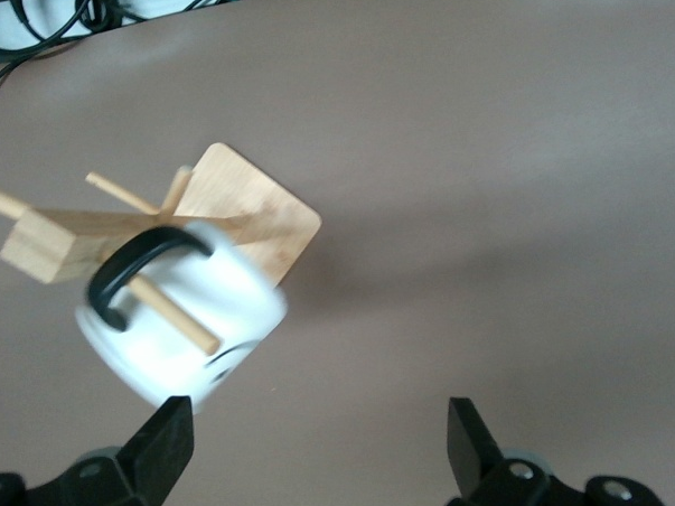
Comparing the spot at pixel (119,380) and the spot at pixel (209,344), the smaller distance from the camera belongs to the spot at pixel (209,344).
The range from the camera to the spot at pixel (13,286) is 0.544 m.
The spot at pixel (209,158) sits 0.521 m from the camera.
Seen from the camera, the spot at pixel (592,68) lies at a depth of 0.511 m.
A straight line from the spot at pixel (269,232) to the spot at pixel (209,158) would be 0.113 m long.
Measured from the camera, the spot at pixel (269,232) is 0.522 m away.
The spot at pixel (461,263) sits 0.527 m from the camera.
